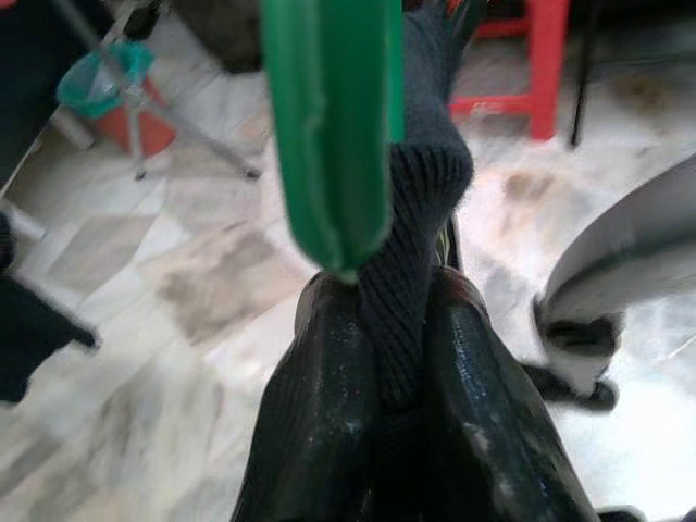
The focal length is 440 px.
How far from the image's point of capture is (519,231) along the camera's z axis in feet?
3.291

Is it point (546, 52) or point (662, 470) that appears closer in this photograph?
point (662, 470)

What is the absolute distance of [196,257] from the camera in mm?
1147

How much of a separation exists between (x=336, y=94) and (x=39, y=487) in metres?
1.199

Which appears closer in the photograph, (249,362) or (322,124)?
(322,124)

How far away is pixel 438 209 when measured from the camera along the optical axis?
6.4 cm

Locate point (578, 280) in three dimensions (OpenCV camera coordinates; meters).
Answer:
(0.220, 0.019, 0.423)

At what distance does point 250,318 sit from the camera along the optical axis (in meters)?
1.032

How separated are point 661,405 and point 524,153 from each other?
25.03 inches

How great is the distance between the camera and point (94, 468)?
92.2 cm

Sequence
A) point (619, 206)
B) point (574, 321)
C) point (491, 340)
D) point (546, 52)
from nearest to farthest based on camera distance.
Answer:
1. point (491, 340)
2. point (619, 206)
3. point (574, 321)
4. point (546, 52)

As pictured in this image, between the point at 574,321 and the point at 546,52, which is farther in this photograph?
the point at 546,52

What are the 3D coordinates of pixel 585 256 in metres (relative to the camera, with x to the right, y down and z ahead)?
(0.217, -0.005, 0.405)

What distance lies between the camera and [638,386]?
79.8 centimetres

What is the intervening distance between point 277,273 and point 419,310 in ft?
3.399

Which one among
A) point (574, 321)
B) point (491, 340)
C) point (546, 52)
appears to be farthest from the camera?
point (546, 52)

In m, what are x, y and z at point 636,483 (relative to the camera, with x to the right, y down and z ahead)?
(0.474, 0.371, 0.725)

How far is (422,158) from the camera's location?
0.063 meters

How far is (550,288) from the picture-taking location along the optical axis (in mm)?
494

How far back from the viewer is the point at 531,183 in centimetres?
105.9

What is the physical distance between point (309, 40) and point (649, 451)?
36.47 inches

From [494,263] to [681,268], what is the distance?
0.661m

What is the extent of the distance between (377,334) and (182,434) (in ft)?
3.271
